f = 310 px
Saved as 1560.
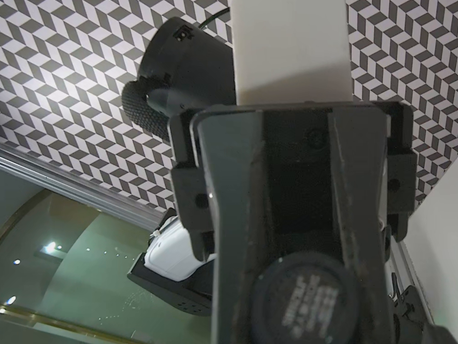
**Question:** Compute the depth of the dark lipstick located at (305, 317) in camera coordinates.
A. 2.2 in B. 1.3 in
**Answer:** A.

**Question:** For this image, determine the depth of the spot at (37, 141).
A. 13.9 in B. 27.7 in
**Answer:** B.

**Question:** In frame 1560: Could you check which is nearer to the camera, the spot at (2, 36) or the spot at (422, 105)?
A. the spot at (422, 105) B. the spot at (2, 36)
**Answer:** A.

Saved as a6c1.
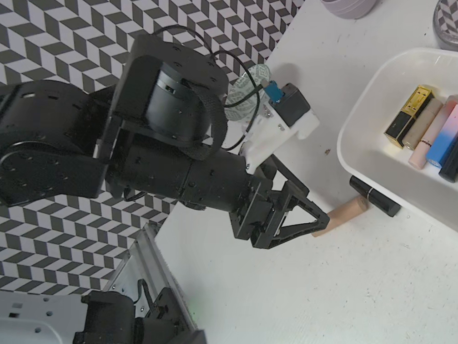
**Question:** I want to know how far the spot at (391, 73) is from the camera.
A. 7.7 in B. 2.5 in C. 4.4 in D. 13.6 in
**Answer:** D.

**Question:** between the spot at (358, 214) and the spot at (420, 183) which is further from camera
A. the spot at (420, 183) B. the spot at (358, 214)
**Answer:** B.

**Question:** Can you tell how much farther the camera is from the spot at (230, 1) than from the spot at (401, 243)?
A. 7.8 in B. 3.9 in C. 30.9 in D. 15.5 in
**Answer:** D.

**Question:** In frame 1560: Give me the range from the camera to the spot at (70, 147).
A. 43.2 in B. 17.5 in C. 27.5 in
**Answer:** C.

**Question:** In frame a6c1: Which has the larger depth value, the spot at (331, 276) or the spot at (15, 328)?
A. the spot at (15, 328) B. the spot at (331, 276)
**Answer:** A.

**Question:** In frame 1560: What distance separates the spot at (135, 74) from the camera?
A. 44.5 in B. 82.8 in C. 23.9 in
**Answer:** C.

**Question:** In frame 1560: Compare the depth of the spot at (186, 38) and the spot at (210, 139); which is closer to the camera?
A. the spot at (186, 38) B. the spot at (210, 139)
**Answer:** B.

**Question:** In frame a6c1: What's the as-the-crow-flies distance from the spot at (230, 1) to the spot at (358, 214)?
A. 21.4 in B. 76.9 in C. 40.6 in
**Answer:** A.

